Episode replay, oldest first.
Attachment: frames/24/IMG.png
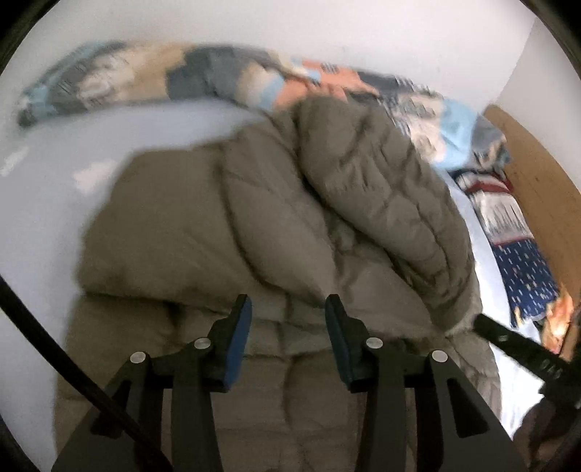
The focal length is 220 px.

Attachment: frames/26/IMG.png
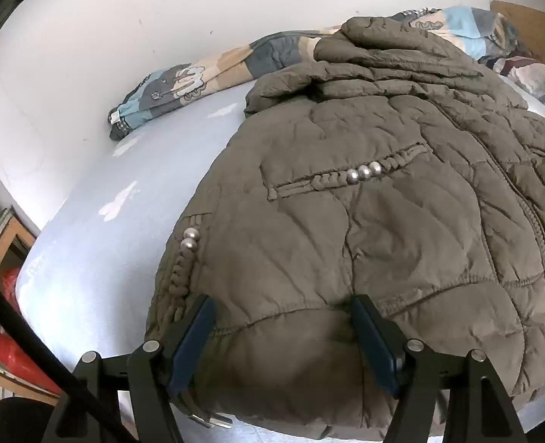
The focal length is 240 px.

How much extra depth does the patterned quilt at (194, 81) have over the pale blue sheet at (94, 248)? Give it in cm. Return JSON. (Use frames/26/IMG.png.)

{"result_cm": 40.6}

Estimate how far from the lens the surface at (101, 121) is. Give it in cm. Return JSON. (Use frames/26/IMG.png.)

{"result_cm": 71.8}

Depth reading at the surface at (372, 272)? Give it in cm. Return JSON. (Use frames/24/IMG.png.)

{"result_cm": 15.3}

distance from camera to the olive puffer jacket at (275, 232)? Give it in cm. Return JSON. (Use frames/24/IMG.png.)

{"result_cm": 13.9}

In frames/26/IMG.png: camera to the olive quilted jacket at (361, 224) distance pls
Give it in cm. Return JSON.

{"result_cm": 13.2}

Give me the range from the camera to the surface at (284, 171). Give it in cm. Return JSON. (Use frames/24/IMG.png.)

{"result_cm": 17.2}

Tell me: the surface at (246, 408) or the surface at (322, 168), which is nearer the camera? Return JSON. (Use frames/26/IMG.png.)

{"result": "surface at (246, 408)"}

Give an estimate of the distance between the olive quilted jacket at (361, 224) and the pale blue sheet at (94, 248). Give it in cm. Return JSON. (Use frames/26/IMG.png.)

{"result_cm": 34.8}

